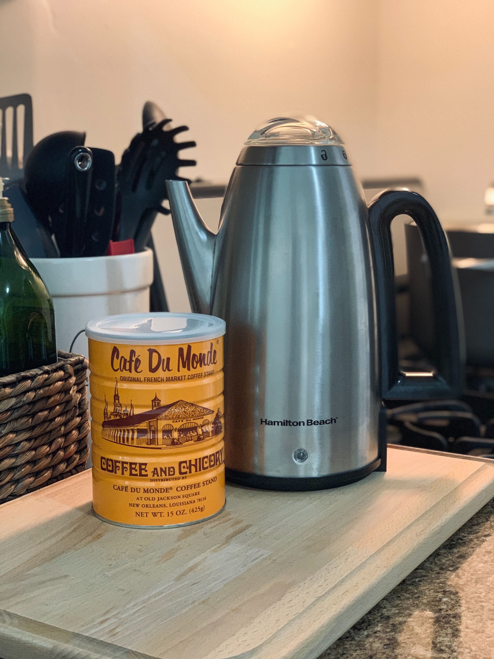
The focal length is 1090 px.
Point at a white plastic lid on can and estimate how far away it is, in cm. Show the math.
Location: (155, 329)
Endpoints: (86, 329), (225, 327)
Span in pixels = √((225 − 86)² + (329 − 327)²) = 139 px
Real span ≈ 10.2 cm
Distance = focal length × real span ÷ span in pixels = 1090 × 10.2 ÷ 139 = 80.0 cm
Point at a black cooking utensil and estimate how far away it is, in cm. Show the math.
Location: (147, 178)
Endpoints: (127, 238), (165, 119)
Span in pixels = √((165 − 127)² + (238 − 119)²) = 125 px
Real span ≈ 12.3 cm
Distance = focal length × real span ÷ span in pixels = 1090 × 12.3 ÷ 125 = 107.3 cm
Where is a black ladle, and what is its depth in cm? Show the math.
Location: (49, 173)
Endpoints: (37, 219), (62, 130)
Span in pixels = √((62 − 37)² + (219 − 130)²) = 92 px
Real span ≈ 8.4 cm
Distance = focal length × real span ÷ span in pixels = 1090 × 8.4 ÷ 92 = 99.5 cm
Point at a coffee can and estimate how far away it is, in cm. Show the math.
Location: (157, 418)
Endpoints: (155, 313), (159, 526)
Span in pixels = √((159 − 155)² + (526 − 313)²) = 213 px
Real span ≈ 14.9 cm
Distance = focal length × real span ÷ span in pixels = 1090 × 14.9 ÷ 213 = 76.2 cm
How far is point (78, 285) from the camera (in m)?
0.949
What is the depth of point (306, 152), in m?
0.809
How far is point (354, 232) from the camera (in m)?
0.820
